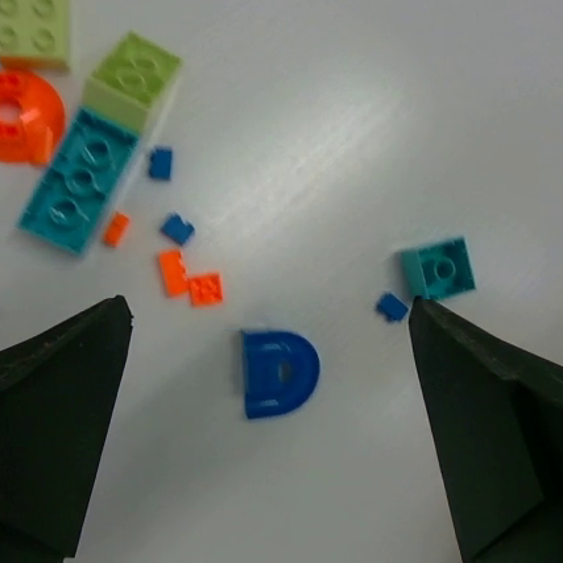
Question: Suppose the square teal plastic brick seen at x=437, y=269 stays put and the lime-green lego seen at x=29, y=38 is blown toward it. Would the lime-green lego seen at x=29, y=38 drift to the right in the photo?
Answer: Yes.

Question: Zoomed in at the bottom of this image and scrolling up, which of the square teal plastic brick seen at x=437, y=269 or the lime-green lego seen at x=29, y=38 comes into view first?
Answer: The square teal plastic brick.

Question: In a NumPy image array indexed as img[row, col] with row 0 at the top, is the row index of the square teal plastic brick seen at x=437, y=269 larger than that of the lime-green lego seen at x=29, y=38?
Answer: Yes.

Question: If a vertical crop line were drawn between the square teal plastic brick seen at x=437, y=269 and the lime-green lego seen at x=29, y=38, which side, left or right, should you keep to retain the lime-green lego seen at x=29, y=38?
Answer: Left.

